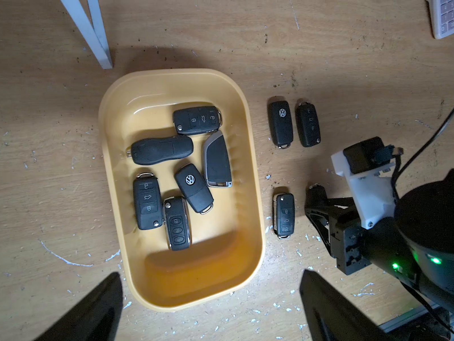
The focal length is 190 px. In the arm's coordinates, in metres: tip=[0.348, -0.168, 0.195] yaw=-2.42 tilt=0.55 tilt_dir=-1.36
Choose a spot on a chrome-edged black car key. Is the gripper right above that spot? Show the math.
Chrome-edged black car key: pixel (178, 233)
Where the gripper would land: (173, 213)
Gap right in the picture ≈ 0.007 m
Gap up in the picture ≈ -0.026 m
Picture right, in the arm's axes = (cos(yaw), sin(yaw)) = (cos(-2.42), sin(-2.42)) = (-0.751, -0.661)
Picture up, in the arm's axes = (-sin(yaw), cos(yaw)) = (0.661, -0.751)
Move = gap right × picture right + gap up × picture up = 0.007 × (-0.751, -0.661) + (-0.026) × (0.661, -0.751) = (-0.022, 0.015) m
Goal = tip + move = (0.348, -0.168) + (-0.022, 0.015) = (0.326, -0.153) m
Distance to move = √((-0.022)² + 0.015²) = 0.027 m
Lined up (within 0.02 m)? 0.027 ≥ 0.02, so no
